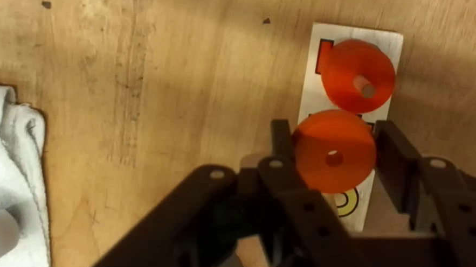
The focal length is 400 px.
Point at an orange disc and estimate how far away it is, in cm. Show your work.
Pixel: (333, 138)
Edge pixels: (330, 109), (339, 192)
Span in pixels = √((339 − 330)² + (192 − 109)²) = 83 px
True span ≈ 3.6 cm
Distance from the camera = focal length × true span ÷ span in pixels = 400 × 3.6 ÷ 83 = 17.3 cm
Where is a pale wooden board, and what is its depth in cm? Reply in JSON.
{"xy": [388, 40], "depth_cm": 23.7}
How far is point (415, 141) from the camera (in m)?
0.26
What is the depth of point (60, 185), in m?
0.29
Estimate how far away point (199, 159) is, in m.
0.27
